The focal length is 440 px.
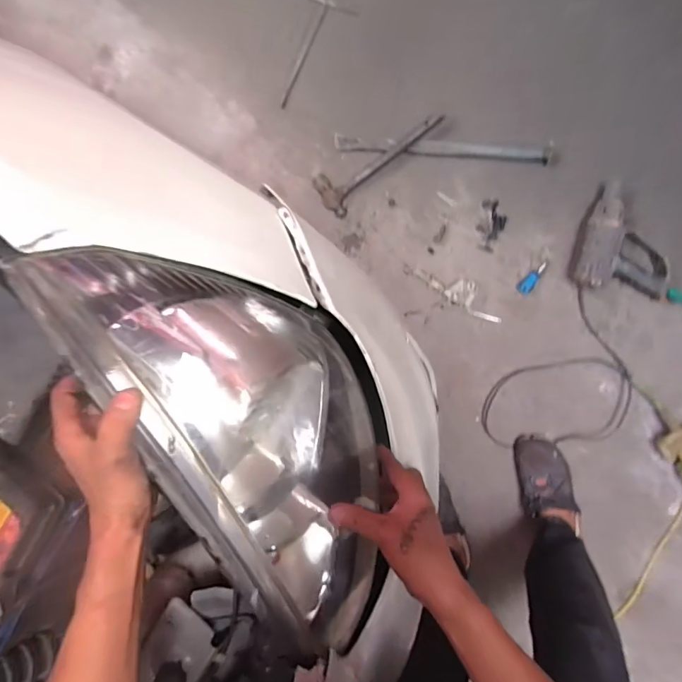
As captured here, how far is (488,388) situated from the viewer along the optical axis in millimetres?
1097

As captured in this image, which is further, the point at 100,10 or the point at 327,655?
the point at 100,10

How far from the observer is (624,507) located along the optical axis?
1.055 m

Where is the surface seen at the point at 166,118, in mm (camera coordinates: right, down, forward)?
(-522, -667, 1309)

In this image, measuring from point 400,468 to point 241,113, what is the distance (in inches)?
45.13

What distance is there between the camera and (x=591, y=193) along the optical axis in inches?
39.25

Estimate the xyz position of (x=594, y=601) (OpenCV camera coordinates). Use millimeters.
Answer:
(425, 434, 748)

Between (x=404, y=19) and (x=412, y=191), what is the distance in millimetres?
484

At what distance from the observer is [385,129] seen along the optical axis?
111.1 cm

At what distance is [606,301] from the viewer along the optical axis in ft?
3.263

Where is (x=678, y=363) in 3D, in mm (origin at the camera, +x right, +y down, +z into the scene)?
(728, 46, 933)

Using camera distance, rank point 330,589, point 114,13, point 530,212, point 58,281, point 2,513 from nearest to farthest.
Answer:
point 58,281 < point 2,513 < point 330,589 < point 530,212 < point 114,13

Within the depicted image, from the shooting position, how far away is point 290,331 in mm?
470

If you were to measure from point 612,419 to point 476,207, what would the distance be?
0.591 metres

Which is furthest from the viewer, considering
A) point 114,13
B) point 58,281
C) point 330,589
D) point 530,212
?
point 114,13

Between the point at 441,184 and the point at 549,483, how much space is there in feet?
2.489

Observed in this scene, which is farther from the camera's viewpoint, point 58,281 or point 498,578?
point 498,578

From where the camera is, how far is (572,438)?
3.488ft

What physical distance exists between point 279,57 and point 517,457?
1.225 meters

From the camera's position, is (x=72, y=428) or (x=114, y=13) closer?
(x=72, y=428)

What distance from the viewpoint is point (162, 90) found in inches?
51.53

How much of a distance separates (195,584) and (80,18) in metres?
1.642

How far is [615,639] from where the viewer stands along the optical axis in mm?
714
